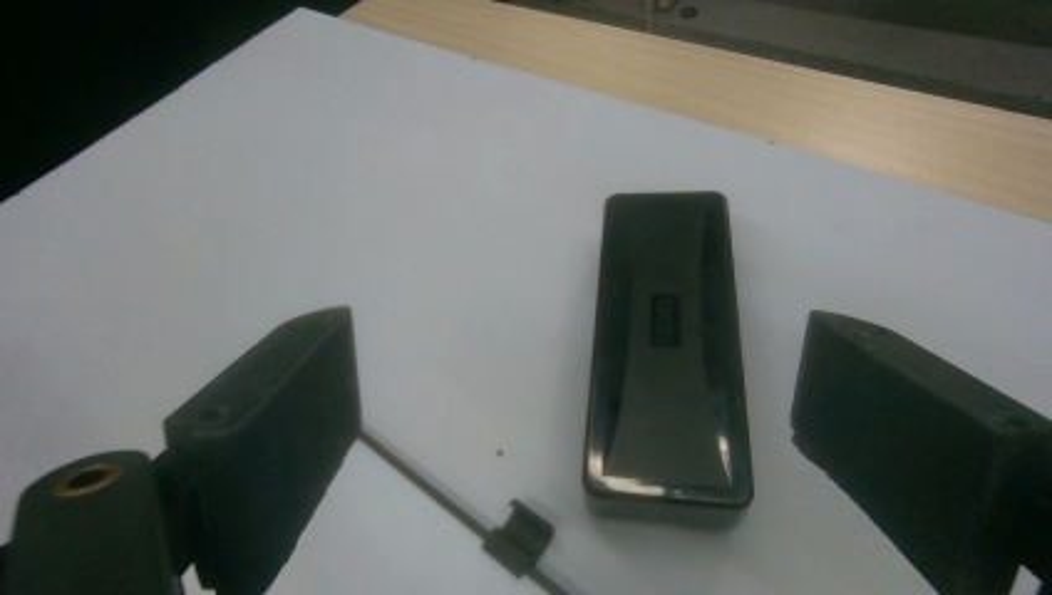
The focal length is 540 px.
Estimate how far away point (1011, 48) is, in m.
1.081
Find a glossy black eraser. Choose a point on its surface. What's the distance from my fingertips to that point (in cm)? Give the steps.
Where the fingertips would meet: pixel (567, 328), depth ≈ 11.2 cm
Glossy black eraser: pixel (666, 440), depth ≈ 16.8 cm
Ahead = object depth − fingertip depth = 16.8 − 11.2 = 5.6 cm
Right of the fingertips ≈ 3.5 cm
Down from the fingertips ≈ 3.8 cm
Straight-line distance = √(ahead² + right² + down²) = √(5.6² + 3.5² + 3.8²) = 7.6 cm
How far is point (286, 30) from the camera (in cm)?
43.6
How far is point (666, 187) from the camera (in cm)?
27.1
